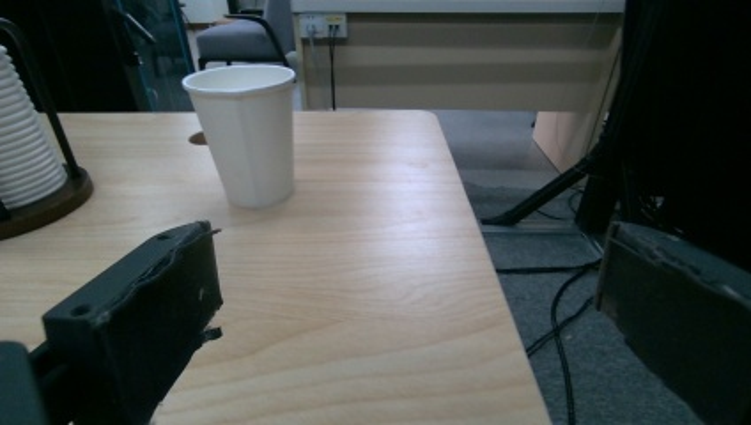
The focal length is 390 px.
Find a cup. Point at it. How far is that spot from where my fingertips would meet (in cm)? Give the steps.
Where the fingertips would meet: at (404, 234), depth ≈ 11.2 cm
Cup: at (241, 92), depth ≈ 23.4 cm
Ahead = object depth − fingertip depth = 23.4 − 11.2 = 12.2 cm
Right of the fingertips ≈ -9.0 cm
Down from the fingertips ≈ -7.9 cm
Straight-line distance = √(ahead² + right² + down²) = √(12.2² + (-9.0)² + (-7.9)²) = 17.1 cm
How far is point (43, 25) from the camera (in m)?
1.131
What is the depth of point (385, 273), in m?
0.228
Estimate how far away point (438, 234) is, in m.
0.261
